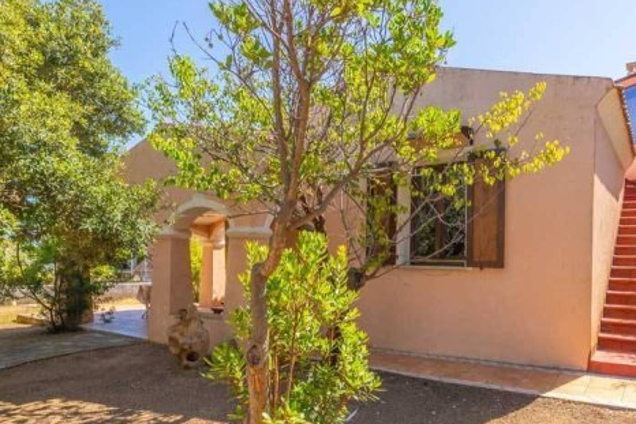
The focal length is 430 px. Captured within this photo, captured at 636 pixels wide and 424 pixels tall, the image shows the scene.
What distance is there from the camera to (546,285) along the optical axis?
255 inches

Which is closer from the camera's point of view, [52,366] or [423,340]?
[423,340]

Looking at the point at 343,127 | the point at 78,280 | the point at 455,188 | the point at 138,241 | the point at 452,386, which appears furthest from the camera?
the point at 78,280

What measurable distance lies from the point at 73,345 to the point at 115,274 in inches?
112

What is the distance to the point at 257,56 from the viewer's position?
297cm

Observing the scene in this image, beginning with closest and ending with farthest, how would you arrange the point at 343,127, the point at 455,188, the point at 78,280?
the point at 343,127 < the point at 455,188 < the point at 78,280

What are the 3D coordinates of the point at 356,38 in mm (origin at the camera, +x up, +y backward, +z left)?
(1197, -3206, -316)

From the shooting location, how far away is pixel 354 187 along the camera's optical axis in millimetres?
5443

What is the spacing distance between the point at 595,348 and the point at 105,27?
1325cm

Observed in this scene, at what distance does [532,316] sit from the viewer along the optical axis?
658cm

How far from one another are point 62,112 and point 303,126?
5.08 meters

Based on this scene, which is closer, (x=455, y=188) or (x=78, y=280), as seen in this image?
(x=455, y=188)

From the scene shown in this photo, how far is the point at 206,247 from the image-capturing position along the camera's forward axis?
15.9m

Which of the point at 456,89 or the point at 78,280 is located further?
the point at 78,280

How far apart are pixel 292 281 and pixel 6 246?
555 centimetres

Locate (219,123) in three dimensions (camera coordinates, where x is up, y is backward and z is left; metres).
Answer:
(0.87, -4.84, 0.94)

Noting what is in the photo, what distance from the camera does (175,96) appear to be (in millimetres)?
5241

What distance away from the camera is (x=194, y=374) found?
7976 millimetres

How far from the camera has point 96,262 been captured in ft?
28.2

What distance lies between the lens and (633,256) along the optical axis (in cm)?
858

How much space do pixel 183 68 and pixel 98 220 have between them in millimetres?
3134

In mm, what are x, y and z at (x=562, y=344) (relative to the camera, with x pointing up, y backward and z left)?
(-2158, -6267, -4015)

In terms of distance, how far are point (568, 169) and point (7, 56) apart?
7.67 meters
